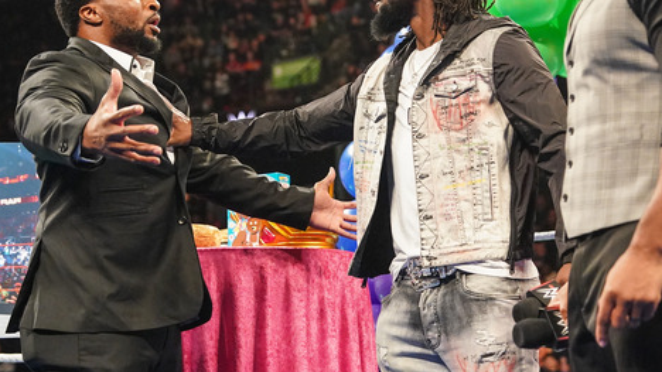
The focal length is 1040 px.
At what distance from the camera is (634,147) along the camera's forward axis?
1.34 metres

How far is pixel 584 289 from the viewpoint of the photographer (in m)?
1.39

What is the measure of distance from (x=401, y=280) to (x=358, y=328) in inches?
34.8

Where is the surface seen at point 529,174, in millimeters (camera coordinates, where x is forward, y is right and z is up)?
(2020, 390, 22)

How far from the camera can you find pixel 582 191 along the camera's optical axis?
1392mm

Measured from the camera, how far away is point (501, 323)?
6.29 ft

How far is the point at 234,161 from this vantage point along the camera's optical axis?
105 inches

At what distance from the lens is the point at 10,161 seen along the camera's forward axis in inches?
124

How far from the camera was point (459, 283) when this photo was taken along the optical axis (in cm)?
196

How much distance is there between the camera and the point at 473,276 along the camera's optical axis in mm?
1944

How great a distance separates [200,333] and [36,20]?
1215 centimetres

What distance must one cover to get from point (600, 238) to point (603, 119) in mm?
160

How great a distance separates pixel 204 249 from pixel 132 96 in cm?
50

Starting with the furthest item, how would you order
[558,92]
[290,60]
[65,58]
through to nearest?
[290,60]
[65,58]
[558,92]

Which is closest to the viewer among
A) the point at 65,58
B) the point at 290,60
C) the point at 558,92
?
the point at 558,92

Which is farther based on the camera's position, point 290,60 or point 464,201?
point 290,60

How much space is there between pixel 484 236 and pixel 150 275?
0.73m

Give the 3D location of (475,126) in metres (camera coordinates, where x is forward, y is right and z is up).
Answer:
(2.03, 0.29, 0.12)

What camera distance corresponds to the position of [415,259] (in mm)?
2033

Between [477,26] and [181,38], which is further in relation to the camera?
[181,38]

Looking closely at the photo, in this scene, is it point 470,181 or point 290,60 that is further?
point 290,60

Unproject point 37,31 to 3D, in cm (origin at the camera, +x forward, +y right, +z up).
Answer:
(1381, -382, 202)

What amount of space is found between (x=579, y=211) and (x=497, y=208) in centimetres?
58
